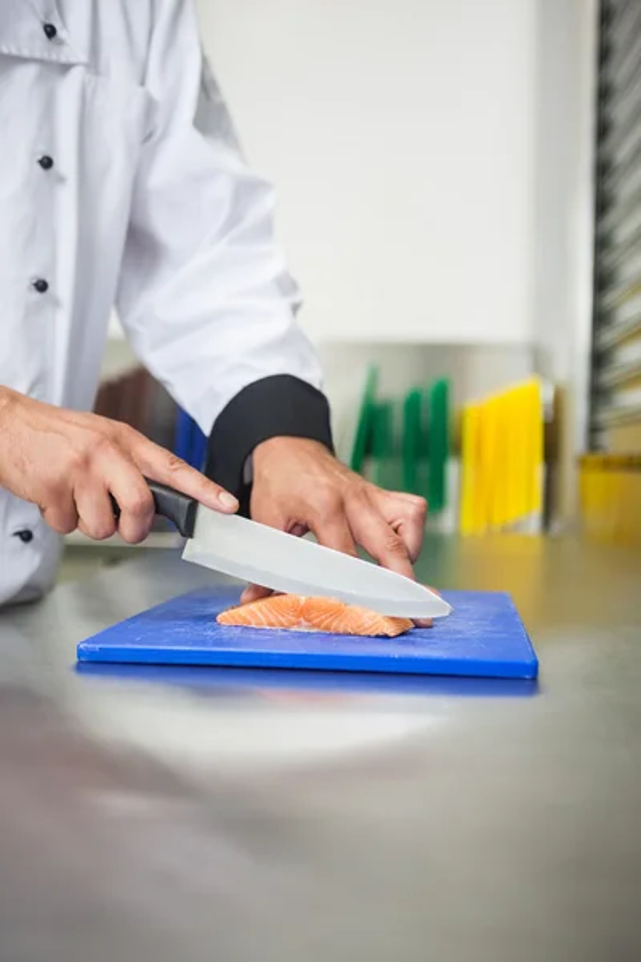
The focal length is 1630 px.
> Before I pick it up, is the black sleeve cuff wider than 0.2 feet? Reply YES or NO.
YES.
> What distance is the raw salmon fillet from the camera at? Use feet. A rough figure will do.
4
